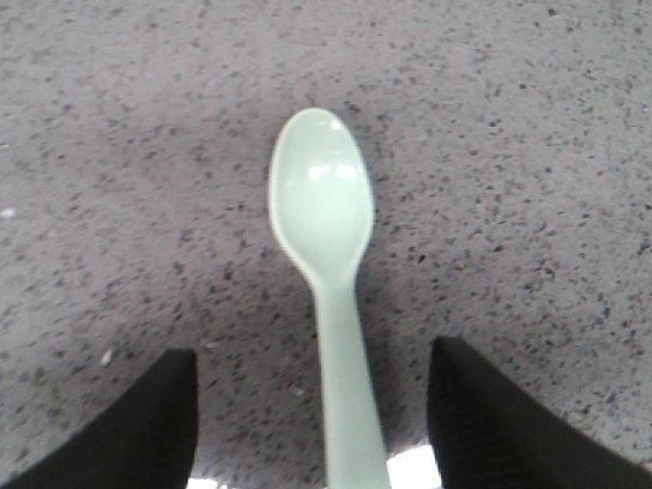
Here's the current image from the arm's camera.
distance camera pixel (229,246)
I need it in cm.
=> 17.9 cm
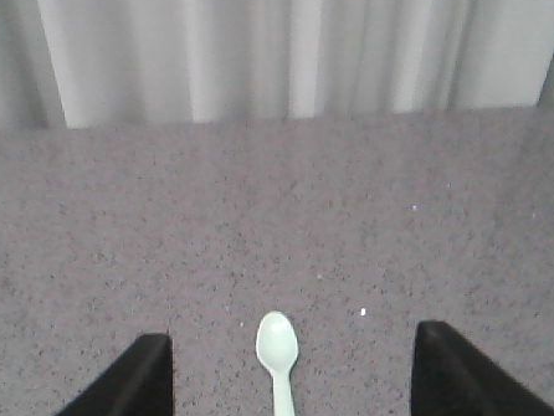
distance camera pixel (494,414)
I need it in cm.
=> 8.4 cm
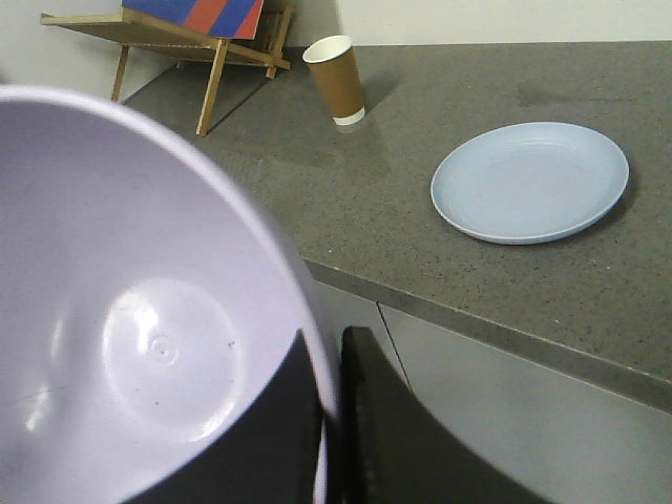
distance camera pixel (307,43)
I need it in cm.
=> 128.4 cm
